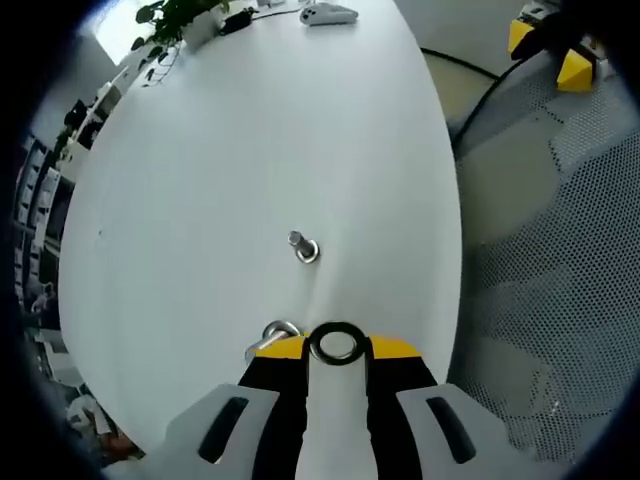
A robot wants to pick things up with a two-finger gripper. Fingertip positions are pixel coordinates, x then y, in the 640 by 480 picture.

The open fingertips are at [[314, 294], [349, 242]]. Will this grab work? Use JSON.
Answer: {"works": false, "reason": "misses"}

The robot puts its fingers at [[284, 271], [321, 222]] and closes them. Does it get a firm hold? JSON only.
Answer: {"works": true}

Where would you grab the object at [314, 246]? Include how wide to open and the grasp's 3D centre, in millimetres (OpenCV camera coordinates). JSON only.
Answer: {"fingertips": [[289, 231], [318, 263]], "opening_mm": 34, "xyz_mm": [-22, 3, 161]}

